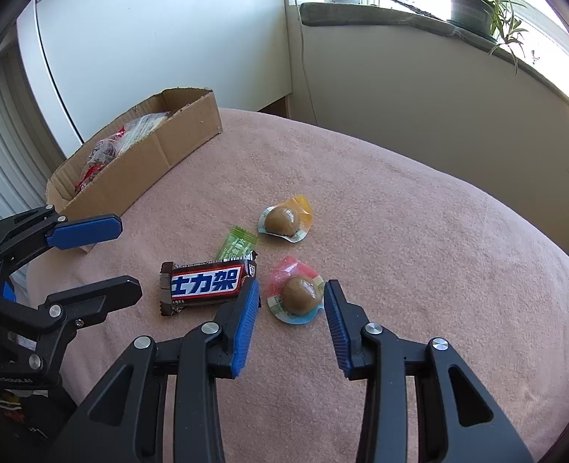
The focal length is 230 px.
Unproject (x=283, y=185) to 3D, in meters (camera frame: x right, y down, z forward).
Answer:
(-0.001, -0.044, 0.215)

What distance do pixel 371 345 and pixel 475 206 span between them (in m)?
0.208

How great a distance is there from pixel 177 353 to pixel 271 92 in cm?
70.9

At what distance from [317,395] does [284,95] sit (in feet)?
2.577

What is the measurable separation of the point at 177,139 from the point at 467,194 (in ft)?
1.107

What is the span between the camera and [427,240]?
165 millimetres

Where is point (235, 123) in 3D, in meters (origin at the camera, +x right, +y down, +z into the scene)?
(-0.072, -0.157, 0.303)

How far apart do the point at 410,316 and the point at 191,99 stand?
0.381m

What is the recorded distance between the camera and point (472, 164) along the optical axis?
1.434ft

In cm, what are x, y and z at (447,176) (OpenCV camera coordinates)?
(18.5, -6.3, 20.7)

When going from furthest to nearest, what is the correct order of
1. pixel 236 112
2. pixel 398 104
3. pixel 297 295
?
pixel 398 104, pixel 236 112, pixel 297 295

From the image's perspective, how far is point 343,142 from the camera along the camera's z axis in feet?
0.817

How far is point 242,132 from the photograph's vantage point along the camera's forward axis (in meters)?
0.284

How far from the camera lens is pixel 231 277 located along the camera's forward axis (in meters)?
0.143

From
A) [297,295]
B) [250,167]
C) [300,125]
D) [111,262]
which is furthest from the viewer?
[300,125]

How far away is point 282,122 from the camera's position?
0.285m

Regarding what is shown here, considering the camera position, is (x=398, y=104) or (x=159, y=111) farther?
(x=398, y=104)

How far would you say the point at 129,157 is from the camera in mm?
192

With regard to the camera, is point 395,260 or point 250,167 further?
point 250,167

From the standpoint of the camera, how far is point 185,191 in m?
0.226

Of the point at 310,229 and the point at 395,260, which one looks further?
the point at 310,229

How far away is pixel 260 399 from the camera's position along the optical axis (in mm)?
112

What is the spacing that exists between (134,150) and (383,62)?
22.50 inches
